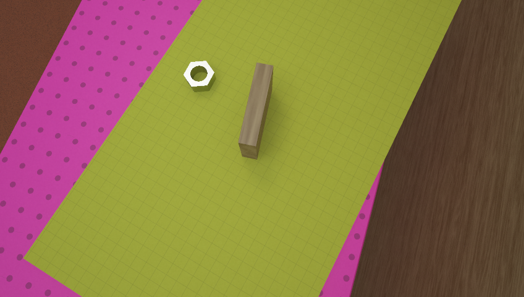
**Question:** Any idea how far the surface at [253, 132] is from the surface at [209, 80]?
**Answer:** 13cm

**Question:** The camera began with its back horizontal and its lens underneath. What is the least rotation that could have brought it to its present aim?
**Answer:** 14 deg

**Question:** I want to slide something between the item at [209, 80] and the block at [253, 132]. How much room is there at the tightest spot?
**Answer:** 6cm

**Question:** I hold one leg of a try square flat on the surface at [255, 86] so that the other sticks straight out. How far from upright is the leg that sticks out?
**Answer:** 0 deg

